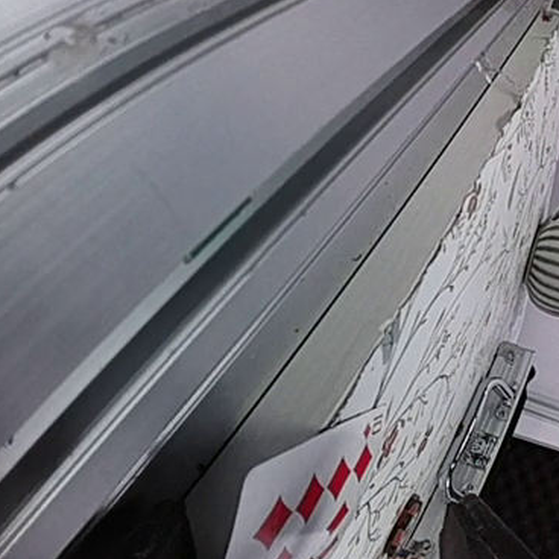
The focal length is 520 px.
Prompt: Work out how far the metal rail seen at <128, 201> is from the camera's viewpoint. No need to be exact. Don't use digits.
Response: Forty-eight millimetres.

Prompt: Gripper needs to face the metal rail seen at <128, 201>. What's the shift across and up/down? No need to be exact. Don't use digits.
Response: Left nineteen millimetres, up seventy-two millimetres.

